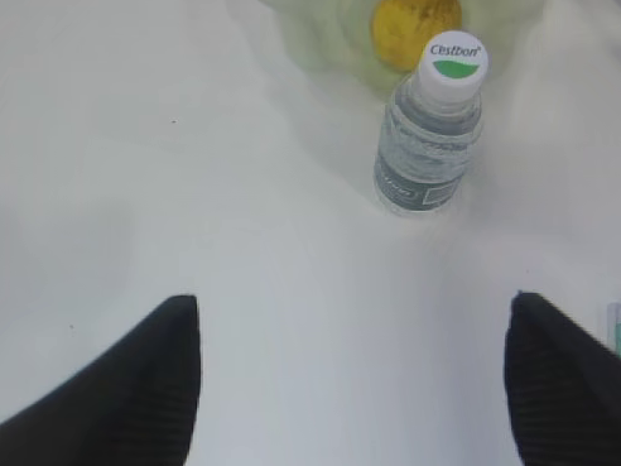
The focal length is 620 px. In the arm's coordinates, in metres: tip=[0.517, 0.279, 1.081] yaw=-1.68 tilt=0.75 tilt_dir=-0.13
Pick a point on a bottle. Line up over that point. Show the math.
Bottle: pixel (432, 123)
Where the gripper would land: (334, 400)
Gap right in the picture ~ 0.047 m
Gap up in the picture ~ 0.130 m
Picture right, in the arm's axes = (cos(yaw), sin(yaw)) = (cos(-1.68), sin(-1.68)) = (-0.109, -0.994)
Picture up, in the arm's axes = (-sin(yaw), cos(yaw)) = (0.994, -0.109)
Move = gap right * picture right + gap up * picture up = 0.047 * (-0.109, -0.994) + 0.130 * (0.994, -0.109) = (0.124, -0.061) m
Goal = tip + move = (0.517, 0.279) + (0.124, -0.061) = (0.641, 0.218) m
Distance to move = sqrt(0.124**2 + (-0.061)**2) = 0.138 m
Lined up before moving (within 0.02 m)? 0.138 >= 0.02, so no
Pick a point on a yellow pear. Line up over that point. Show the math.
Yellow pear: pixel (420, 9)
Where the gripper would land: (334, 400)
Gap right in the picture ~ 0.056 m
Gap up in the picture ~ 0.257 m
Picture right, in the arm's axes = (cos(yaw), sin(yaw)) = (cos(-1.68), sin(-1.68)) = (-0.109, -0.994)
Picture up, in the arm's axes = (-sin(yaw), cos(yaw)) = (0.994, -0.109)
Move = gap right * picture right + gap up * picture up = 0.056 * (-0.109, -0.994) + 0.257 * (0.994, -0.109) = (0.249, -0.084) m
Goal = tip + move = (0.517, 0.279) + (0.249, -0.084) = (0.766, 0.195) m
Distance to move = sqrt(0.249**2 + (-0.084)**2) = 0.263 m
Lined up before moving (within 0.02 m)? 0.263 >= 0.02, so no
